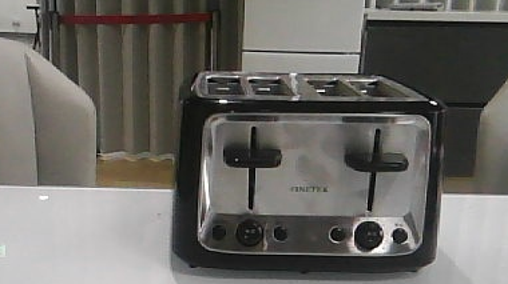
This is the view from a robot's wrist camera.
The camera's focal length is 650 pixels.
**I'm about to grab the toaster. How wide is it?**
Roughly 9.8 inches.

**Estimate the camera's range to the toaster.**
The toaster sits about 24.5 inches away.

